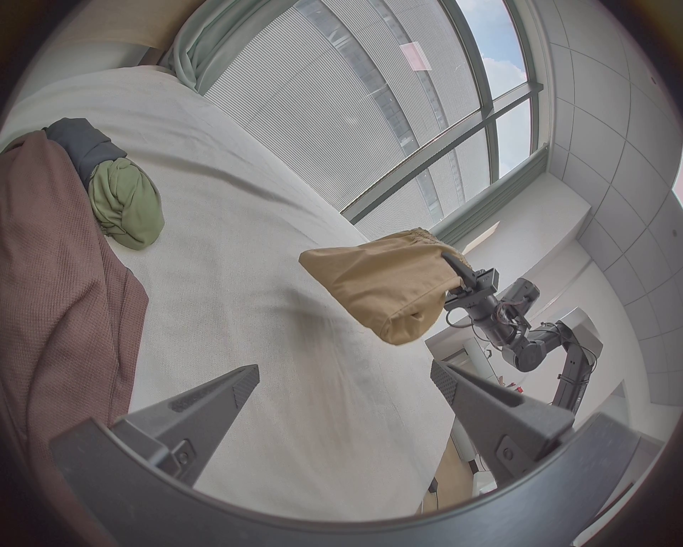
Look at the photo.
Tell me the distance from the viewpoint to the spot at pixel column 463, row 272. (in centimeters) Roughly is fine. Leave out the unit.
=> 27
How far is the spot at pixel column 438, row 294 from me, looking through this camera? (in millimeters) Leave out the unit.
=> 224
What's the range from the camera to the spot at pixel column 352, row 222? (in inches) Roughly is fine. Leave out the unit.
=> 58
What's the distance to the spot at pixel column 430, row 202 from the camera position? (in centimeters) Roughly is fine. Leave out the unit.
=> 157
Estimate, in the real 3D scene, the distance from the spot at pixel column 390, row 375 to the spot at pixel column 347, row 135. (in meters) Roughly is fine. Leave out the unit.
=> 1.33
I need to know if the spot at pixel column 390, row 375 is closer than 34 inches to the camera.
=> yep
